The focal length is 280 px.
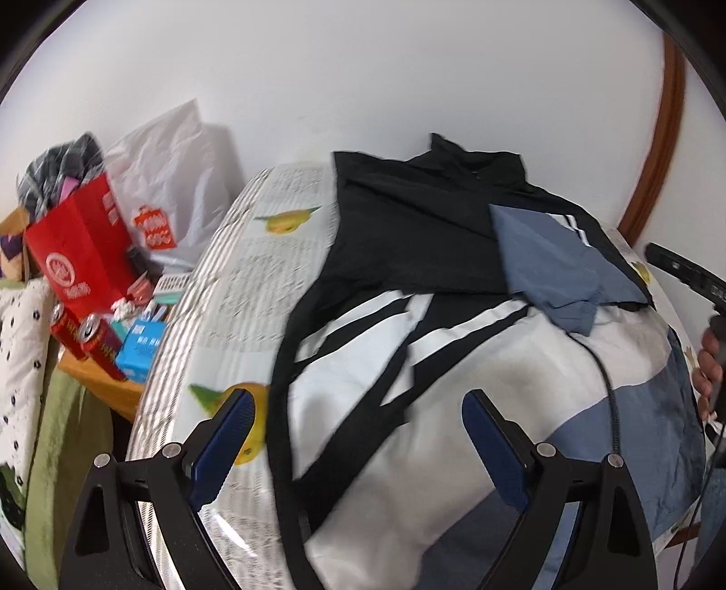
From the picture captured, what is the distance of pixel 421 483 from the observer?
146 mm

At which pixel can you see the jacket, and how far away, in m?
(408,227), 0.300 m

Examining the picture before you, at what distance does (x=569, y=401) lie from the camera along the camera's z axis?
6.17 inches

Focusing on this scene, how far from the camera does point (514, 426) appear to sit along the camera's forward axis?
0.08m

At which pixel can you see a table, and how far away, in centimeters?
(253, 290), 23.8 centimeters

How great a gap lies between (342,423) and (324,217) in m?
0.25

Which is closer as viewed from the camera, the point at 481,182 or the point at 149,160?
the point at 149,160

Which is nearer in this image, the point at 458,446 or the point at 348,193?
the point at 458,446

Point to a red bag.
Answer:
(81, 254)

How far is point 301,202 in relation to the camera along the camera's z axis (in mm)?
343

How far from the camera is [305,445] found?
0.416 feet

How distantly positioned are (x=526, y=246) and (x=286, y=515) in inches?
13.52

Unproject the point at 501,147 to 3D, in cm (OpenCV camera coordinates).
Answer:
(26.6, -31.2, 40.5)

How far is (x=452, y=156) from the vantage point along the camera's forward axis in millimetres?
403

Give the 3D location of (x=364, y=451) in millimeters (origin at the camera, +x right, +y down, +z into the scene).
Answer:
(3, 69, 128)

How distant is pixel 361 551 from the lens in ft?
0.38

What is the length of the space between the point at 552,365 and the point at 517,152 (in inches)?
17.49

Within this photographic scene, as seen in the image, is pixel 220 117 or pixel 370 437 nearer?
pixel 370 437

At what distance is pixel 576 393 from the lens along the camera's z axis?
16.0 cm

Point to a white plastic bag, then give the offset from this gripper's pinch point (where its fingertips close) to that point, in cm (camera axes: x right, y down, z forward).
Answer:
(176, 181), offset (-29.2, -24.7, 20.9)

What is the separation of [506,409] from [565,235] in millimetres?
334
